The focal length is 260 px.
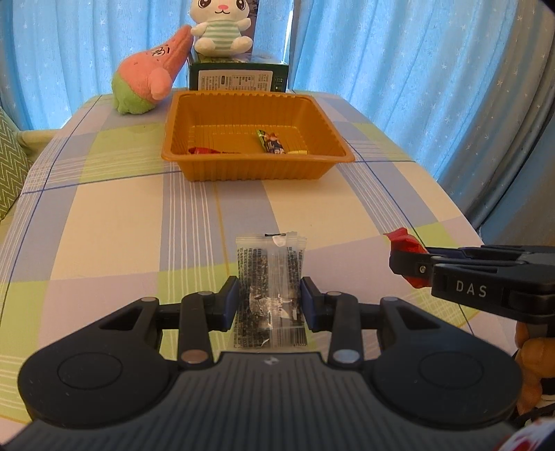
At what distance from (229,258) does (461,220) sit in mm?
434

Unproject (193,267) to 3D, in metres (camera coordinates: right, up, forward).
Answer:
(-0.085, -0.052, 0.271)

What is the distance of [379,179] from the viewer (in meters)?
0.45

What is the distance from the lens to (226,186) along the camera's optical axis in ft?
1.21

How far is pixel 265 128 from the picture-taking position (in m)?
0.49

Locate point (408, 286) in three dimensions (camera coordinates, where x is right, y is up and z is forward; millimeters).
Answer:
(176, -86, 292)

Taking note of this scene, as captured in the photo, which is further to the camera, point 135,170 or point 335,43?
point 335,43

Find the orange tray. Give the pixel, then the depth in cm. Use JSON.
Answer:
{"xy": [254, 166], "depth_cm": 35.2}

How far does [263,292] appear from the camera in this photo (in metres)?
0.15

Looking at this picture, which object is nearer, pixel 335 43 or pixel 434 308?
pixel 434 308

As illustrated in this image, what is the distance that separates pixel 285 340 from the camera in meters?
0.13

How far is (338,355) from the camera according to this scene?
0.06 meters

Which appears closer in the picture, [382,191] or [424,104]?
[382,191]

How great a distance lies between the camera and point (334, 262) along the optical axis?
30.5cm

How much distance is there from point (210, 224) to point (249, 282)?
182mm

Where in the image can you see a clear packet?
[269,277]

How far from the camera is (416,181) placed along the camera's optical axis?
18.38 inches

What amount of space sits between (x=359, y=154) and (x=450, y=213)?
22.1 cm

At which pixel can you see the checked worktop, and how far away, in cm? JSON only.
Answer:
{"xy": [121, 214], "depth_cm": 30.1}

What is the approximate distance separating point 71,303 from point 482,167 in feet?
4.83
